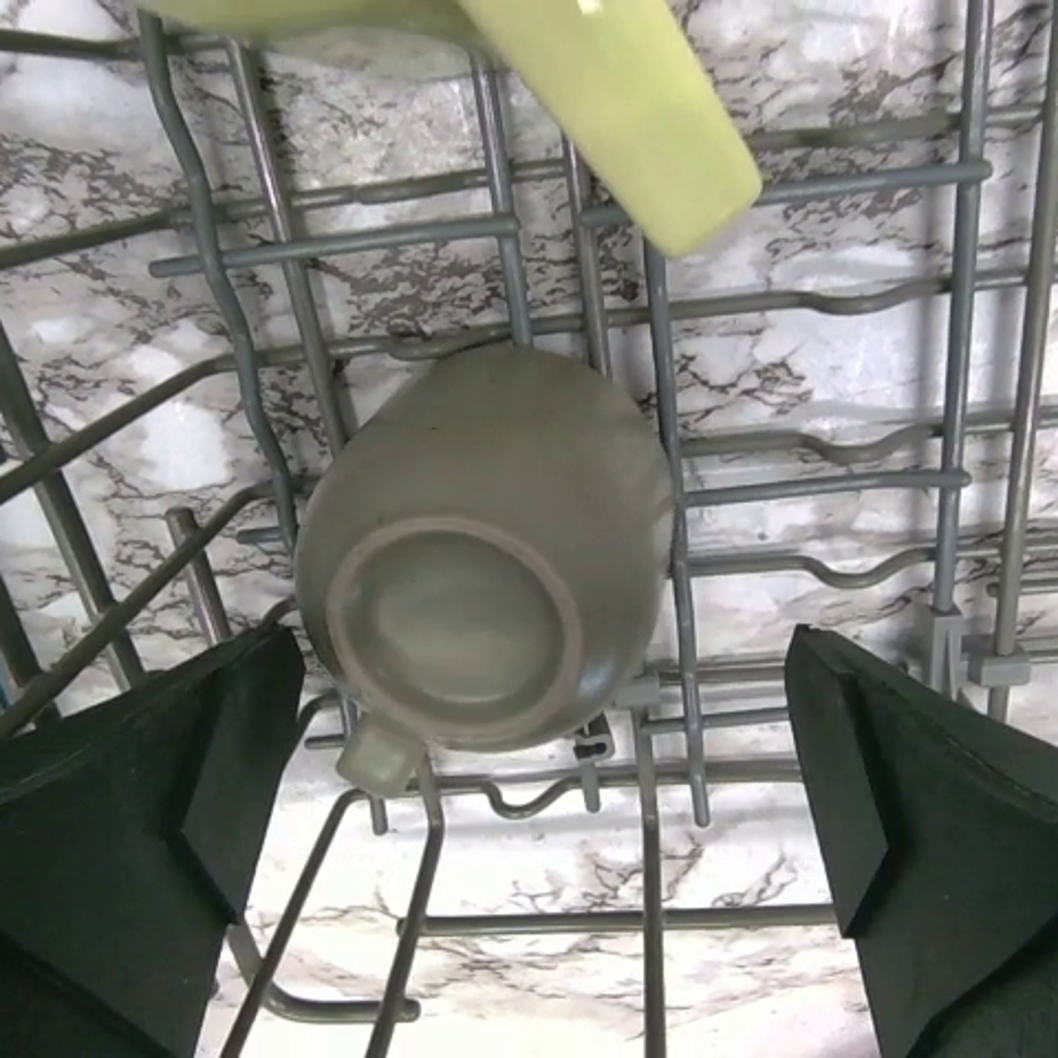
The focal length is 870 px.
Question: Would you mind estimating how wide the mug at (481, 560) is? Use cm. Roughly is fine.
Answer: The width of the mug at (481, 560) is 7 centimeters.

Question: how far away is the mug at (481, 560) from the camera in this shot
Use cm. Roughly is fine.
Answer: The camera sees the mug at (481, 560) at a depth of 13 centimeters.

